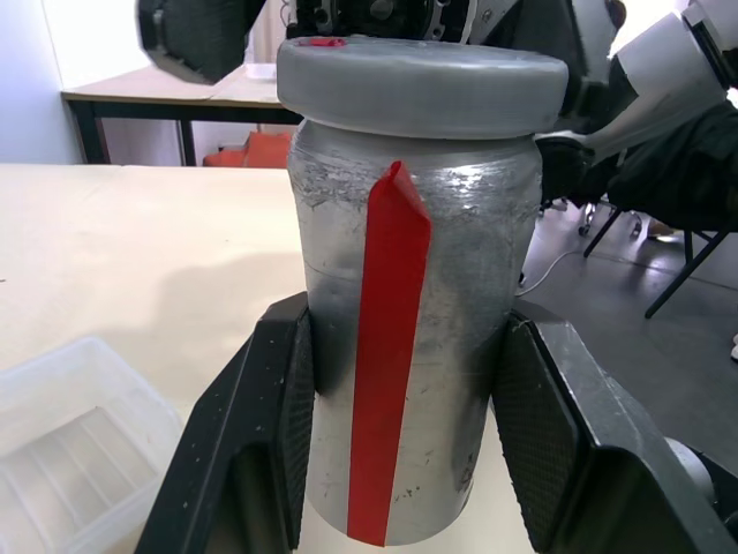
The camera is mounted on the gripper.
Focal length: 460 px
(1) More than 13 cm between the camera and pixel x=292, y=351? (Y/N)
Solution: N
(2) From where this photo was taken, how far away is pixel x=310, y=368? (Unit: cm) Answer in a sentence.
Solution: The z-distance from the camera to pixel x=310, y=368 is 8.6 cm.
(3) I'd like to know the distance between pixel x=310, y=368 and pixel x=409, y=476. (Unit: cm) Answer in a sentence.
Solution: A string stretched from pixel x=310, y=368 to pixel x=409, y=476 would measure 3.0 cm.
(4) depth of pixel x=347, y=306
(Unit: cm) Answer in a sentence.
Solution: Pixel x=347, y=306 appears at a camera distance of 7.5 cm.
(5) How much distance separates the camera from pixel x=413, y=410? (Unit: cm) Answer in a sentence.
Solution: Looking through the camera, pixel x=413, y=410 is about 8.2 cm away.
